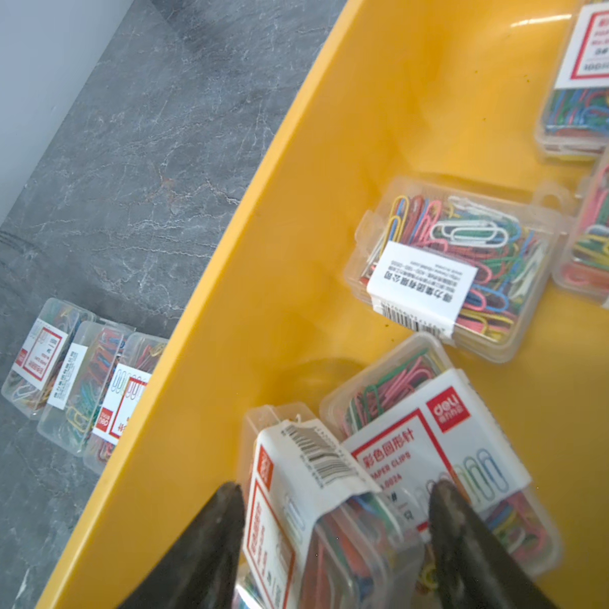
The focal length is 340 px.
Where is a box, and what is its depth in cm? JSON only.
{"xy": [455, 269], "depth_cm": 12.0}
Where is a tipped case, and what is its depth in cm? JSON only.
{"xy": [312, 506], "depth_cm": 9.2}
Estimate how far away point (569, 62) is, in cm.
12.7
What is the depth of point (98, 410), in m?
0.187
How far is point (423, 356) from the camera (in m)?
0.118
